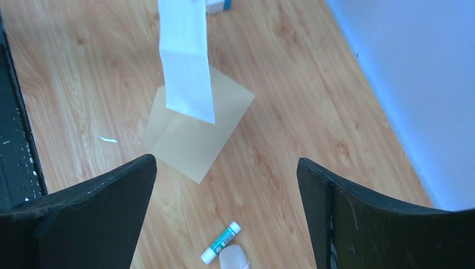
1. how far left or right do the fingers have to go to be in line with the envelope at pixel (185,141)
left 8.9 cm
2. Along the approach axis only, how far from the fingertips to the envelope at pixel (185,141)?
about 20.0 cm
